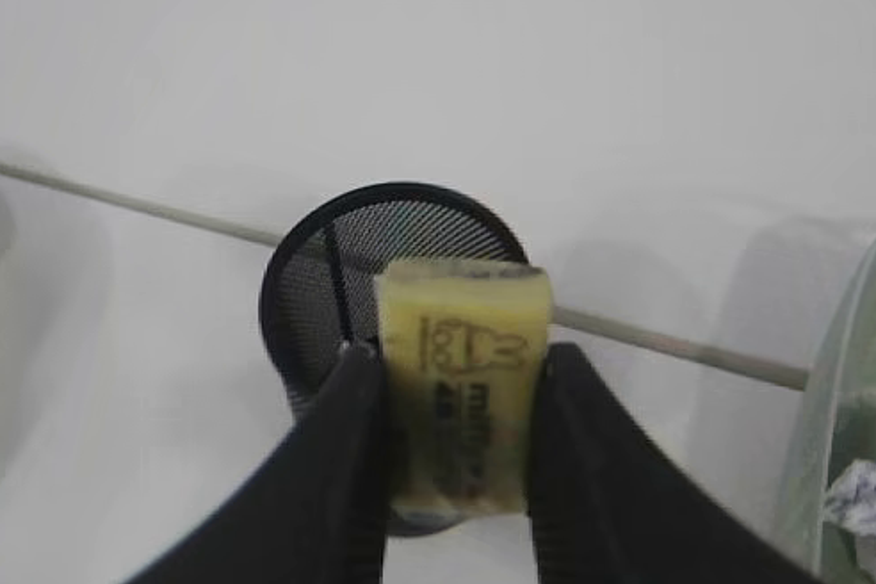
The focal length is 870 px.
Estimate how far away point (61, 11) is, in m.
0.497
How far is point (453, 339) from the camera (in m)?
0.108
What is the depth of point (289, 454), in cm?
8.8
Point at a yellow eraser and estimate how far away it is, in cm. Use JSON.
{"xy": [462, 371], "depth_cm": 10.9}
